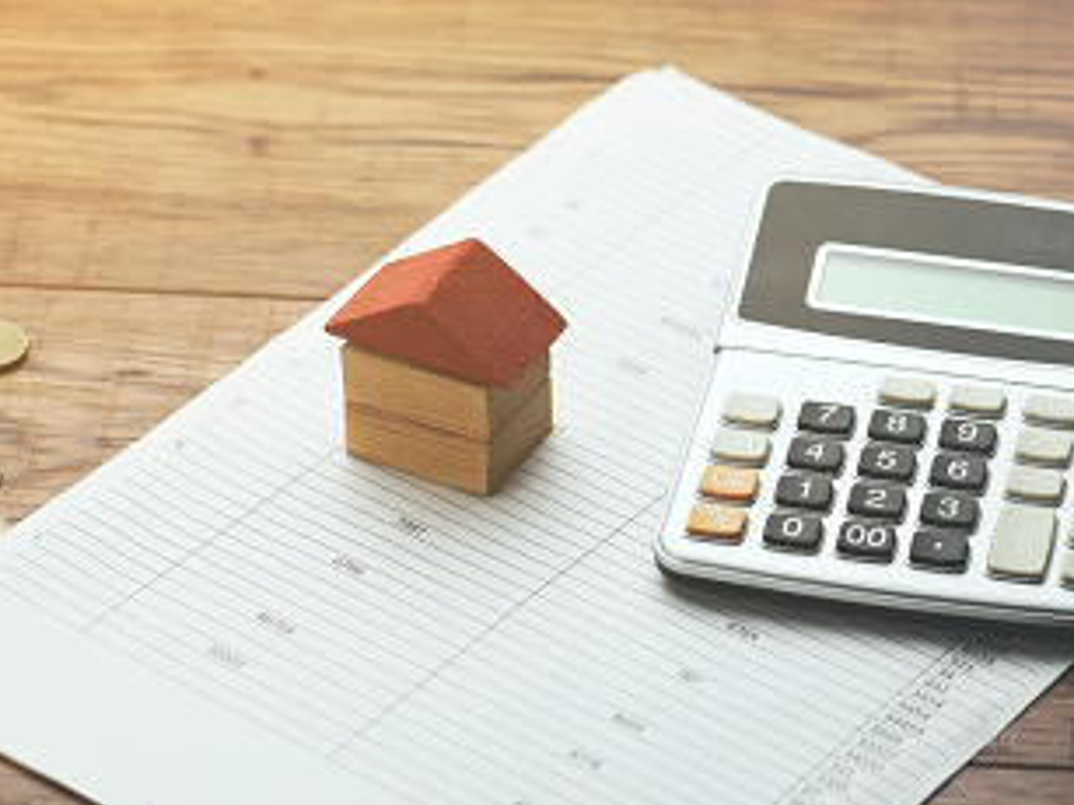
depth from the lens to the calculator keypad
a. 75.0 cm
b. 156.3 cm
a
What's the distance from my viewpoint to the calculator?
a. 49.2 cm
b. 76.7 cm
b
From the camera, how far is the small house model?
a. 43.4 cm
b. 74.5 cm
b
